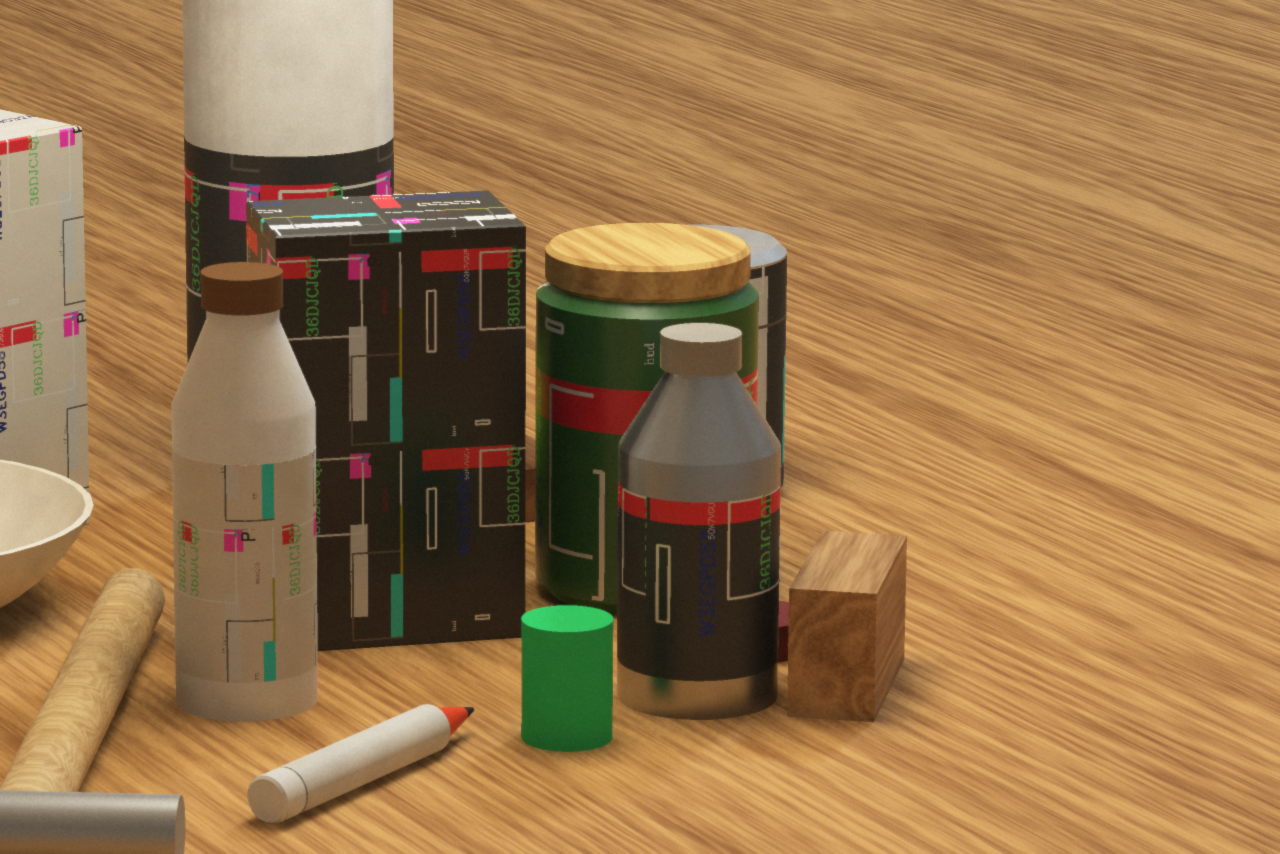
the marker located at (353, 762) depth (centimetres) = 182
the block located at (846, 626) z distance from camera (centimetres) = 190
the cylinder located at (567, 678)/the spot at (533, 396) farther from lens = spot at (533, 396)
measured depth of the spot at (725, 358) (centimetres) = 190
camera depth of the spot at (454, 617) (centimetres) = 200
